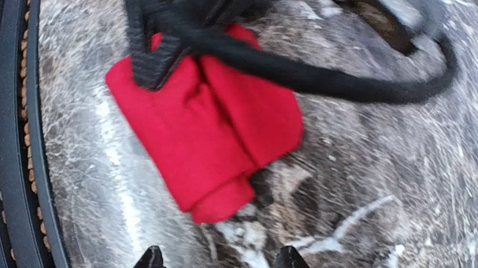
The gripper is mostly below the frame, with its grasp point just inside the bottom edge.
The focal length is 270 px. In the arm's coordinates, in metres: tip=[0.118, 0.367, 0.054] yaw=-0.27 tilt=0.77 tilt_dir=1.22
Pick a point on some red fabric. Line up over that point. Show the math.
Red fabric: pixel (218, 122)
Going straight down, the gripper lands at: (214, 244)
Gap right in the image ≈ 0.000 m
Gap up in the image ≈ 0.053 m
Image right, in the arm's axes = (cos(yaw), sin(yaw)) = (cos(-0.27), sin(-0.27)) = (0.964, -0.267)
Image up, in the arm's axes = (-sin(yaw), cos(yaw)) = (0.267, 0.964)
Move = gap right * image right + gap up * image up = 0.000 * (0.964, -0.267) + 0.053 * (0.267, 0.964) = (0.014, 0.051) m
New position = tip + move = (0.118, 0.367) + (0.014, 0.051) = (0.132, 0.418) m
Length of the move = sqrt(0.014^2 + 0.051^2) = 0.053 m
Lined up already (within 0.02 m)? 0.053 >= 0.02, so no
